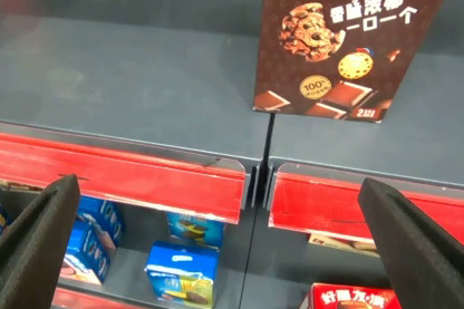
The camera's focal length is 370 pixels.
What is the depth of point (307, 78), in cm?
23.7
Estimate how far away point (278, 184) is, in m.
0.242
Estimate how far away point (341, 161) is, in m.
0.242
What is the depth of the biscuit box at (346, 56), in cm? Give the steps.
True span ≈ 8.9 cm
Edge pixels: (258, 52), (411, 60)
Span in the image = √((411 − 258)² + (60 − 52)²) = 153 px
Distance from the camera = focal length × true span / span in the image = 370 × 8.9 / 153 = 21.5 cm
